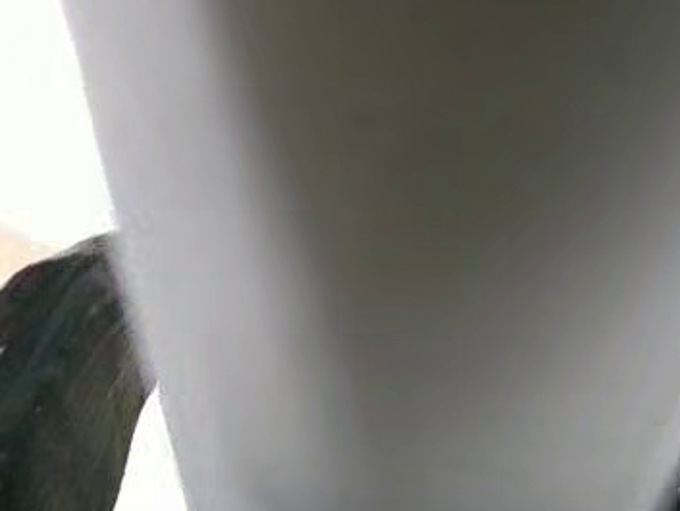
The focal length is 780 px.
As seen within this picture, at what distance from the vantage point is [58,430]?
6.6 centimetres

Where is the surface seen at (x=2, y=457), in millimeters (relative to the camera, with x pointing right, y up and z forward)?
(-25, -15, 60)

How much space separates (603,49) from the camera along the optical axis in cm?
4.5

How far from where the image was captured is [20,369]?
0.213 feet

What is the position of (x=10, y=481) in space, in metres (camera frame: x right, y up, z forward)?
(-0.025, -0.017, 0.061)

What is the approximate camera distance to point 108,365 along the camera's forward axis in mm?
72

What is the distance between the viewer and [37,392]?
6.4 cm

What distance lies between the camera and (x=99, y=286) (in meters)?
0.07

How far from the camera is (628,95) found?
0.156ft

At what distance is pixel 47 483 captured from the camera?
0.07 metres

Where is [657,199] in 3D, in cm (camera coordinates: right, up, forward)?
(2.2, 0.4, 5.4)

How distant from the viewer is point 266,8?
47mm
